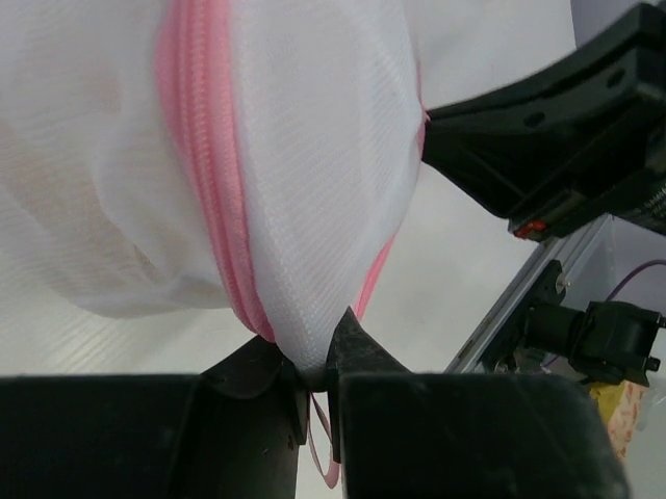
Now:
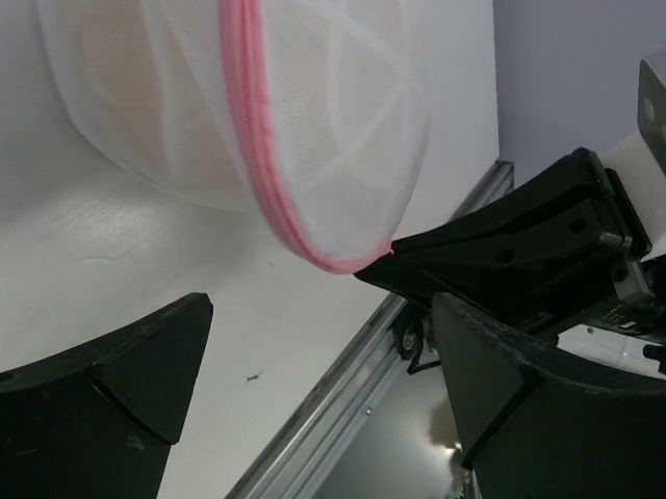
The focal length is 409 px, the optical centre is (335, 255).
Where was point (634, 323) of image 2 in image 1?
moved
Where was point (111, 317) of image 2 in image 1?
hidden
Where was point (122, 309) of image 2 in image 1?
hidden
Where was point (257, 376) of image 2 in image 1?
hidden
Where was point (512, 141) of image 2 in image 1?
hidden
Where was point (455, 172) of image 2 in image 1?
hidden
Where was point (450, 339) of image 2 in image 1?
on the gripper
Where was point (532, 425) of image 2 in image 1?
on the gripper
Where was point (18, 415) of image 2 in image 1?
on the gripper
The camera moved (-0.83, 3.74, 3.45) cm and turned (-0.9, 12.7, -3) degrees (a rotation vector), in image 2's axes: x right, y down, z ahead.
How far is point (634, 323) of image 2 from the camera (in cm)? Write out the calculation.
In image 1: it moved, so can't triangulate
Depth: about 21.3 cm
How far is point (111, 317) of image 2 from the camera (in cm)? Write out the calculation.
In image 1: hidden, so can't triangulate
Depth: about 22.6 cm
